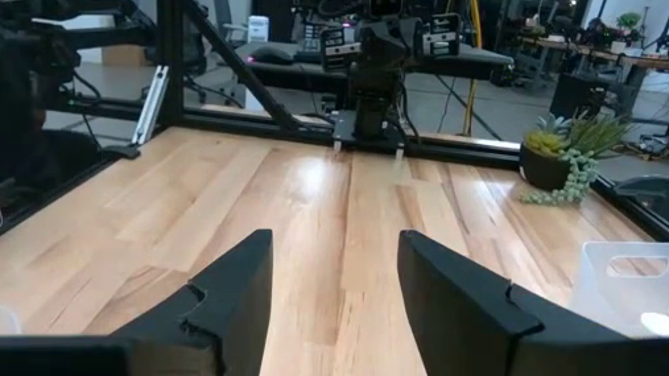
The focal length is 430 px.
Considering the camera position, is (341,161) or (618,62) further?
(618,62)

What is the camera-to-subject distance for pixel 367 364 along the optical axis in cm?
31.7

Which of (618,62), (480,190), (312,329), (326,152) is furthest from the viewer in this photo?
(618,62)

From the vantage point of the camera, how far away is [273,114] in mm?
761

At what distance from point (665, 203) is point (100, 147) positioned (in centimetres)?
83.8

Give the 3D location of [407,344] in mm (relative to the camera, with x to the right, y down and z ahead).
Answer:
(56, 122, 341)

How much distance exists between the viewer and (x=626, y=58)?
3.743m

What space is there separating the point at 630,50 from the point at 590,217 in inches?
169.62

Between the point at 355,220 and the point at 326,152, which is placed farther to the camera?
the point at 326,152

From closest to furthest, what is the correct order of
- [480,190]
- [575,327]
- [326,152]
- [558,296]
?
[575,327] → [558,296] → [480,190] → [326,152]

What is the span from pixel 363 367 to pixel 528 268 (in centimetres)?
24.5

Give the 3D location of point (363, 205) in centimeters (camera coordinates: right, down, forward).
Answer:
(3.6, 2.2, 56.0)

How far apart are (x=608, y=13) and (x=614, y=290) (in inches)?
201.21

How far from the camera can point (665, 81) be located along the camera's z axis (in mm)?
4153

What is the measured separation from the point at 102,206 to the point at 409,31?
1.415 feet

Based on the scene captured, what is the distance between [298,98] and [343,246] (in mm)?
782

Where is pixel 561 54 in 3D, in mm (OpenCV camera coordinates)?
(2366, -1400, 4594)

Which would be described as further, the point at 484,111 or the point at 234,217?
the point at 484,111

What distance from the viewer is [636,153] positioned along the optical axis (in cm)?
371.8

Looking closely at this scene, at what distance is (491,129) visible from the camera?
3.276 metres

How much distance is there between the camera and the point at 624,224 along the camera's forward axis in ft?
1.995

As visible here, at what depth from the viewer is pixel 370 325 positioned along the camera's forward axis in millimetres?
355

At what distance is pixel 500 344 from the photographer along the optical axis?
0.214ft
